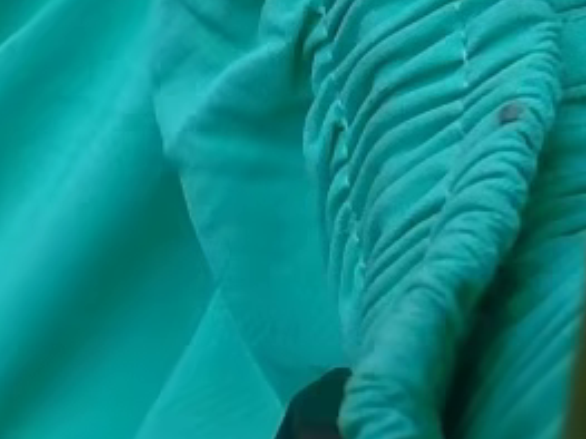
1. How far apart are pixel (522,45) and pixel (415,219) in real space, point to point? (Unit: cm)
1.6 cm
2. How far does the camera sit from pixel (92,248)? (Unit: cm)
11.3 cm
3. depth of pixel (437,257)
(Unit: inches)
2.5 in
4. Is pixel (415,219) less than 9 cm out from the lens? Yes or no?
Yes
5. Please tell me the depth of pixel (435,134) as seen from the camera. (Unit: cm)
7.4 cm
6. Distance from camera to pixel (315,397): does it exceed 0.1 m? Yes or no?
No
